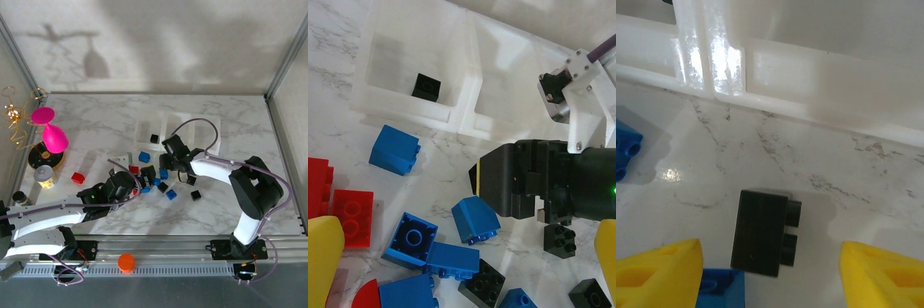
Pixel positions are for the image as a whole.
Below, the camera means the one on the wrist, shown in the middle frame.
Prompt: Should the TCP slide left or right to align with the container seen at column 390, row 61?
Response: left

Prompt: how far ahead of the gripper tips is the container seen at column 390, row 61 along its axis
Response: approximately 294 mm

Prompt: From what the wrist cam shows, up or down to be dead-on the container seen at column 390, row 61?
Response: up

